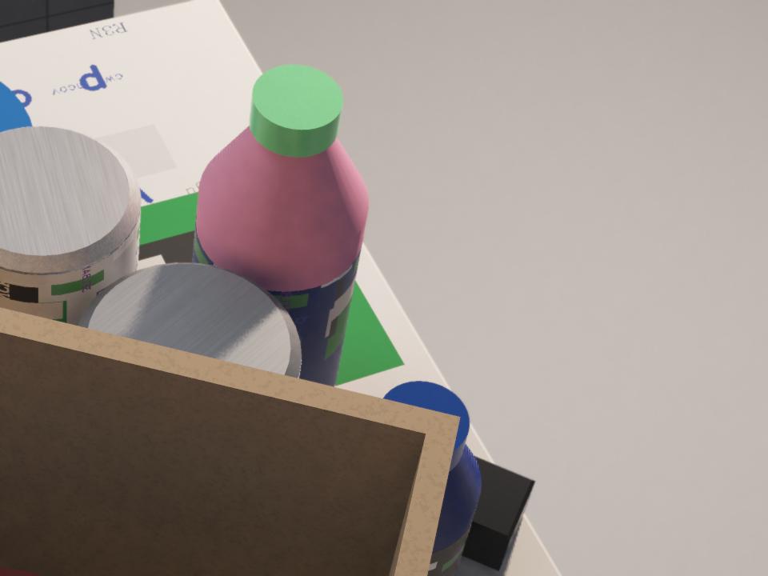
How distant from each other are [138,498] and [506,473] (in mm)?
171

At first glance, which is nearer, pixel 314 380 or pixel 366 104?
pixel 314 380

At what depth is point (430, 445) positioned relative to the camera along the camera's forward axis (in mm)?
519

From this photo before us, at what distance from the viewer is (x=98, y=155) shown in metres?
0.636

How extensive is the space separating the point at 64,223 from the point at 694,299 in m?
1.198

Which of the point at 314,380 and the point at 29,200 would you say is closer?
the point at 29,200

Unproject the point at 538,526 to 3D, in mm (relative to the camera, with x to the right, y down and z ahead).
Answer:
(129, 199, 1562)

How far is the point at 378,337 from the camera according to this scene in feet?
2.490

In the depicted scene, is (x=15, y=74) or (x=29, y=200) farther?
(x=15, y=74)

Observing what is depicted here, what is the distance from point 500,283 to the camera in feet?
5.664

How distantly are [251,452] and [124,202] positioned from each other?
0.121 metres

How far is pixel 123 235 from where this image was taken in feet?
2.032

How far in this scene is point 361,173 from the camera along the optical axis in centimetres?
179.2

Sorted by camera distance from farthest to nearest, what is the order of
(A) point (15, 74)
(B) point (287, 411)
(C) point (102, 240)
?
(A) point (15, 74) → (C) point (102, 240) → (B) point (287, 411)

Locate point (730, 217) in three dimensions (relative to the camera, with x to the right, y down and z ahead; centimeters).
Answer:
(33.7, -6.9, 182.0)

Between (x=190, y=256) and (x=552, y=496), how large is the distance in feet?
2.827

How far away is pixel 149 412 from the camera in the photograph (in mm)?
540

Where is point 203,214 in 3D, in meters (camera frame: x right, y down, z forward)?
(-0.062, -0.025, 0.640)

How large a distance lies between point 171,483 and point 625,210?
1.283 meters

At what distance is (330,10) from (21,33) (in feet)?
2.962

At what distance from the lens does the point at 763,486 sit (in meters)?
1.619

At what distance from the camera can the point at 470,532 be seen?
0.684 meters

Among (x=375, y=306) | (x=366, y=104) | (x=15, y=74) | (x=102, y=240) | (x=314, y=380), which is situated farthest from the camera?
(x=366, y=104)
